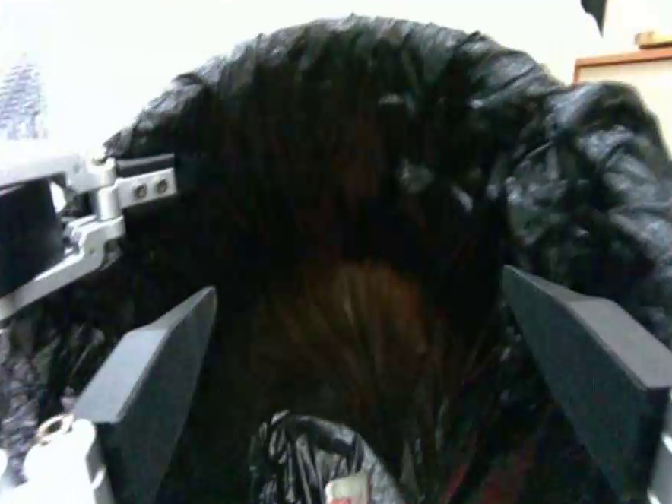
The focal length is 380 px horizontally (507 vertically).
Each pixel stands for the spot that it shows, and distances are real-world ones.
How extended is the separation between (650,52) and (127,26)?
936 mm

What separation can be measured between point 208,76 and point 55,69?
310 mm

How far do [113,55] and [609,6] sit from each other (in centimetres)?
127.2

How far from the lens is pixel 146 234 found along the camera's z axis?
21.3cm

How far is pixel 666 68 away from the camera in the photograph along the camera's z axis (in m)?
0.734

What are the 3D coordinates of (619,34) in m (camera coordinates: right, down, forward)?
(0.803, -0.462, 1.062)

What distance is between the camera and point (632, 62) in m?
0.778

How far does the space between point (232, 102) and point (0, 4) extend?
1.195 ft

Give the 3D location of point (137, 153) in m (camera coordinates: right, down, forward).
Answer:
(-0.106, -0.040, 0.197)

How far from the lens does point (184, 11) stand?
0.482m

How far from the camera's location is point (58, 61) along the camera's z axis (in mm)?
400

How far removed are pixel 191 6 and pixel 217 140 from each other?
1.163ft

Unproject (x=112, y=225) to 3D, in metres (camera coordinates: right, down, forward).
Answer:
(-0.108, -0.010, 0.178)

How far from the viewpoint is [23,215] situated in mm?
148

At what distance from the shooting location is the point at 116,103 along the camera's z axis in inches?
16.88

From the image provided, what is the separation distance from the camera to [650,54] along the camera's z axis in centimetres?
75.2

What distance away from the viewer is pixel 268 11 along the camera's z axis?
0.546 m

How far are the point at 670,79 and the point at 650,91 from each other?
3.1 centimetres
